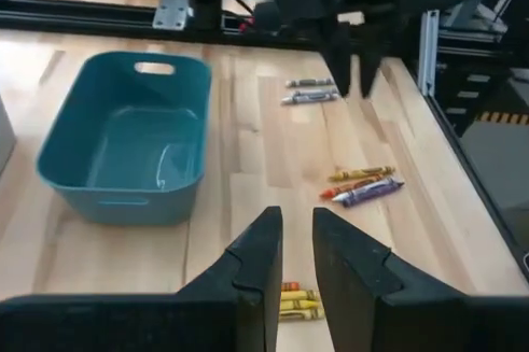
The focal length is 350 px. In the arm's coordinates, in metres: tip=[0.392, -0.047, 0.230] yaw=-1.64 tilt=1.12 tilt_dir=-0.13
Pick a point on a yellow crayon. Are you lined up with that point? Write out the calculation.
Yellow crayon: at (303, 294)
Going straight down, the gripper lands: below the picture
Gap right in the picture ≈ 0.053 m
Gap up in the picture ≈ 0.074 m
Picture right, in the arm's axes = (cos(yaw), sin(yaw)) = (cos(-1.64), sin(-1.64)) = (-0.069, -0.998)
Picture up, in the arm's axes = (-sin(yaw), cos(yaw)) = (0.998, -0.069)
Move = gap right × picture right + gap up × picture up = 0.053 × (-0.069, -0.998) + 0.074 × (0.998, -0.069) = (0.070, -0.058) m
New position = tip + move = (0.392, -0.047) + (0.070, -0.058) = (0.462, -0.105) m
Distance to move = √(0.070² + (-0.058)²) = 0.091 m
Lined up (within 0.02 m)? 0.091 ≥ 0.02, so no
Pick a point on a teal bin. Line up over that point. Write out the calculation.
Teal bin: at (121, 163)
Going straight down, the gripper lands: below the picture
Gap right in the picture ≈ -0.151 m
Gap up in the picture ≈ 0.213 m
Picture right, in the arm's axes = (cos(yaw), sin(yaw)) = (cos(-1.64), sin(-1.64)) = (-0.069, -0.998)
Picture up, in the arm's axes = (-sin(yaw), cos(yaw)) = (0.998, -0.069)
Move = gap right × picture right + gap up × picture up = -0.151 × (-0.069, -0.998) + 0.213 × (0.998, -0.069) = (0.223, 0.136) m
New position = tip + move = (0.392, -0.047) + (0.223, 0.136) = (0.615, 0.089) m
Distance to move = √(0.223² + 0.136²) = 0.261 m
Lined up before moving (within 0.02 m)? 0.261 ≥ 0.02, so no
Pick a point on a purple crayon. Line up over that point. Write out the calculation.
Purple crayon: at (394, 185)
Going straight down, the gripper lands: below the picture
Gap right in the picture ≈ 0.177 m
Gap up in the picture ≈ 0.217 m
Picture right, in the arm's axes = (cos(yaw), sin(yaw)) = (cos(-1.64), sin(-1.64)) = (-0.069, -0.998)
Picture up, in the arm's axes = (-sin(yaw), cos(yaw)) = (0.998, -0.069)
Move = gap right × picture right + gap up × picture up = 0.177 × (-0.069, -0.998) + 0.217 × (0.998, -0.069) = (0.204, -0.192) m
New position = tip + move = (0.392, -0.047) + (0.204, -0.192) = (0.596, -0.239) m
Distance to move = √(0.204² + (-0.192)²) = 0.280 m
Lined up before moving (within 0.02 m)? 0.280 ≥ 0.02, so no
